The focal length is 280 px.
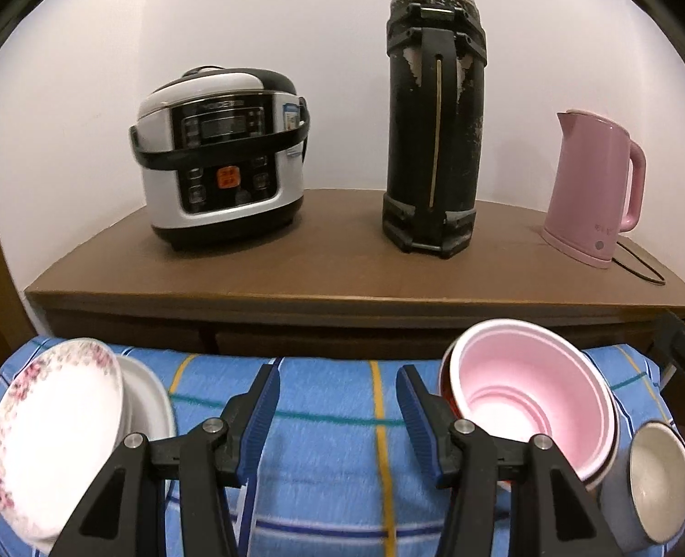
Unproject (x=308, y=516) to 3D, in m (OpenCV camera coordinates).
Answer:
(-0.018, 0.127, 0.110)

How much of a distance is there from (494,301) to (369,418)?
143mm

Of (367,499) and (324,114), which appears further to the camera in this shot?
(324,114)

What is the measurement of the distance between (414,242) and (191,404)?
258 mm

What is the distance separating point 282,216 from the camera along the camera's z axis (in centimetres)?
31.8

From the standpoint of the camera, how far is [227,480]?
0.057 metres

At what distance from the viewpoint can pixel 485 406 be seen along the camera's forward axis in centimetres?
15.8

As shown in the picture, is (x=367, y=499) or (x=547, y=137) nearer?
(x=367, y=499)

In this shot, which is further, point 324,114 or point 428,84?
point 324,114

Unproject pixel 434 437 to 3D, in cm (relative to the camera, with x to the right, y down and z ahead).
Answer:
(2.8, 4.7, 7.0)

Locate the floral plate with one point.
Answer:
(53, 436)

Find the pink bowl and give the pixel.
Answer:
[535, 399]

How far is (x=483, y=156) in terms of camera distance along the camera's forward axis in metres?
0.518

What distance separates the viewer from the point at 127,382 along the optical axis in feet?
0.567

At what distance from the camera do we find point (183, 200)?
24.4 cm

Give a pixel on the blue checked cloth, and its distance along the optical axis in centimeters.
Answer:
[333,445], 15.2 centimeters

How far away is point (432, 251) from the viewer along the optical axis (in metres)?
0.288

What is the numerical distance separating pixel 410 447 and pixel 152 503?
0.150m

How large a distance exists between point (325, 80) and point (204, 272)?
450mm

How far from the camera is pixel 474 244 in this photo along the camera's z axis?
0.325m
